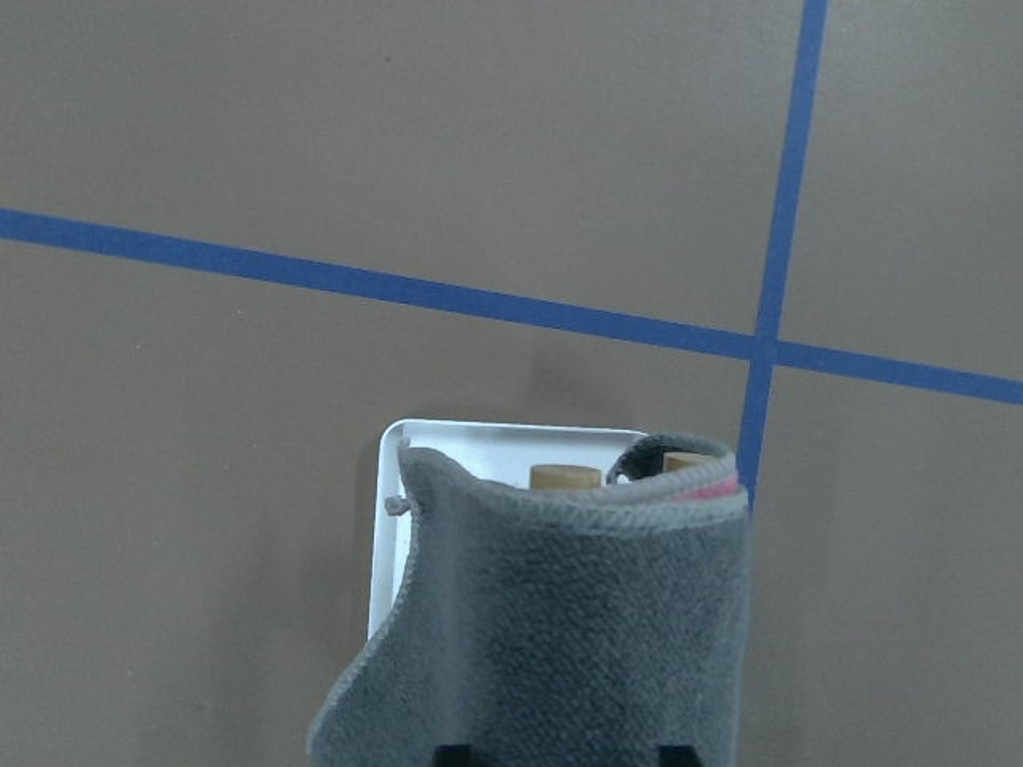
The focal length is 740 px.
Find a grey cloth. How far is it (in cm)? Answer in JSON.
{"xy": [563, 630], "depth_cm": 14.3}
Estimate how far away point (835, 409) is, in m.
0.30
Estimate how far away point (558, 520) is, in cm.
14.1
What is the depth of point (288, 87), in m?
0.26
